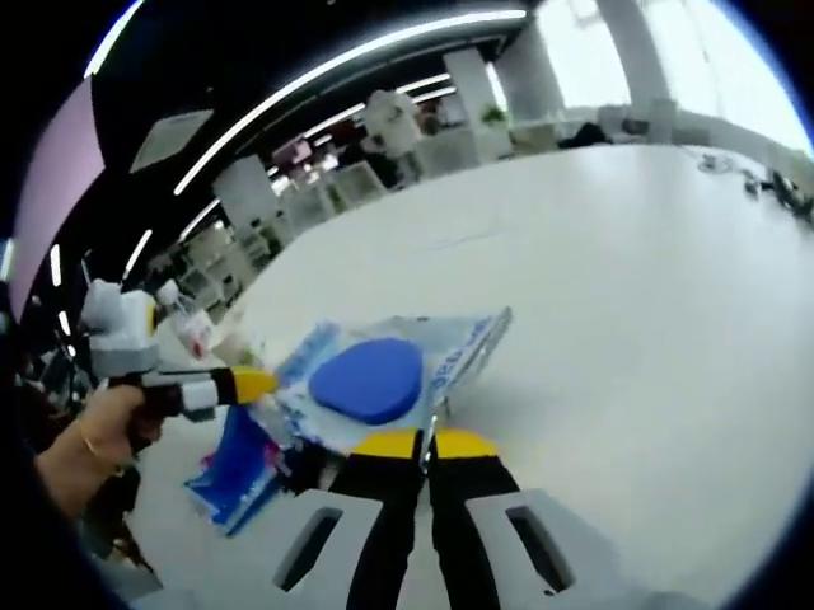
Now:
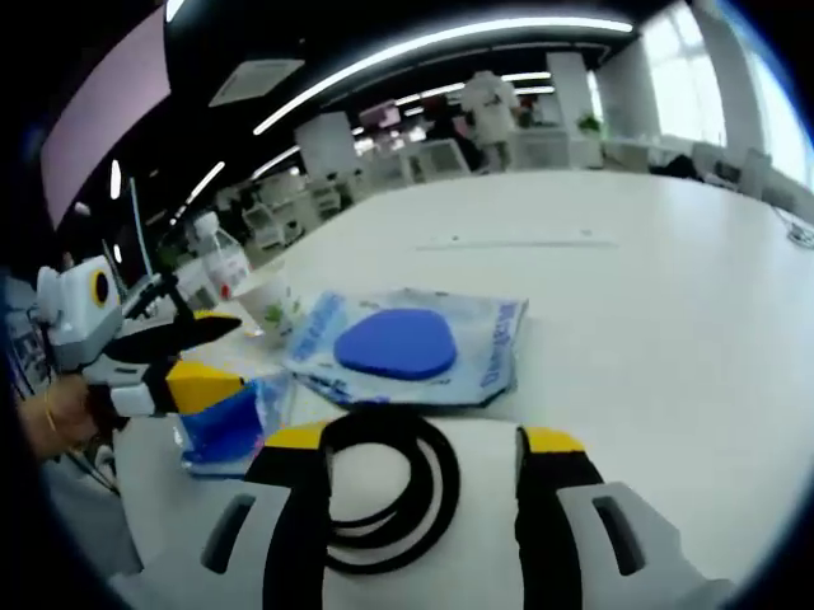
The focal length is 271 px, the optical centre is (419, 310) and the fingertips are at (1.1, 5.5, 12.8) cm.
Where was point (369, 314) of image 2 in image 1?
[342, 350]
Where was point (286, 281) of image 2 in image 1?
[251, 326]
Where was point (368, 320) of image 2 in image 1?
[338, 357]
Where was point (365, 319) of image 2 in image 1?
[336, 356]
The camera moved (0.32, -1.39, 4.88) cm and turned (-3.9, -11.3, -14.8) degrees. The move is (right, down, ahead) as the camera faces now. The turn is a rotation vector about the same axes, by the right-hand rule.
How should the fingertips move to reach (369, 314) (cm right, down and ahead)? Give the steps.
In image 1: (342, 350)
Lens distortion: too large to triangulate
Depth: about 26.6 cm
Right of the camera = (x - centre x) * depth / focal length = (369 - 419) * 26.6 / 271 = -4.9 cm
Down from the camera = (y - centre y) * depth / focal length = (314 - 310) * 26.6 / 271 = 0.4 cm
From the fingertips = (right, down, depth) - fingertips = (-4.9, 0.4, 26.6) - (1.1, 5.5, 12.8) = (-6.0, -5.1, 13.8) cm
Between the fingers? no
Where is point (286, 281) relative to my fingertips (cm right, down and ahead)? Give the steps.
In image 1: (251, 326)
Lens distortion: too large to triangulate
Depth: about 26.4 cm
Right of the camera: about -14.2 cm
Down from the camera: about -3.1 cm
From the fingertips = (right, down, depth) - fingertips = (-14.2, -3.1, 26.4) - (1.1, 5.5, 12.8) = (-15.3, -8.6, 13.6) cm
Between the fingers? no
